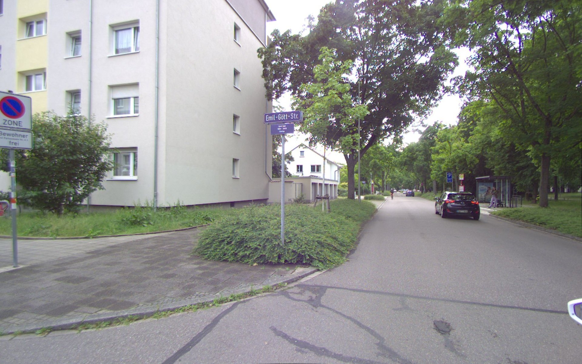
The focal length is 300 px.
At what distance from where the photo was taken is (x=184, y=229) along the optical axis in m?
9.77

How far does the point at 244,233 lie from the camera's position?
21.0 ft

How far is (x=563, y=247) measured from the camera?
818cm

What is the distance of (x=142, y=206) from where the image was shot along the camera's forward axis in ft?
35.3

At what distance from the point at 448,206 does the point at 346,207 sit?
18.3 feet

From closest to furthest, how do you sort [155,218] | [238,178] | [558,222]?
[155,218], [558,222], [238,178]

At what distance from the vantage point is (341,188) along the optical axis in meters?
54.6

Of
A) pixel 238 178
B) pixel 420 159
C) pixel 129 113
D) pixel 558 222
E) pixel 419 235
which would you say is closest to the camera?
pixel 419 235

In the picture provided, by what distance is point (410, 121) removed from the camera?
21180mm

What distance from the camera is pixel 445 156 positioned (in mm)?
34814

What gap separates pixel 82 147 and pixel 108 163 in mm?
3213

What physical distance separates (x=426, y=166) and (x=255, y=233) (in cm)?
5872

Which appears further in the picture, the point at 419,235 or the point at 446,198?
the point at 446,198

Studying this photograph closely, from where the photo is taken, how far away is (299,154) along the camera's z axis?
56.2m

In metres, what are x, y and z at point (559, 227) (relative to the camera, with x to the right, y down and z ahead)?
(10.26, 1.62, 11.51)

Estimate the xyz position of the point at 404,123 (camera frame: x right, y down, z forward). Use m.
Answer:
(7.65, -4.03, 20.48)

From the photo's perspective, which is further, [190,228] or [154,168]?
[154,168]

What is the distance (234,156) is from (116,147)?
6.74 m

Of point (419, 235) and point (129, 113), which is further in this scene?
point (129, 113)

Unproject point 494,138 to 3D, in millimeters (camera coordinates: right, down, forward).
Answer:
(20962, -4550, 31082)

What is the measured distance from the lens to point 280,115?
5.91 meters

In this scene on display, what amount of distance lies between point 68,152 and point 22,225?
2691mm

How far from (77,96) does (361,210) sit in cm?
1527
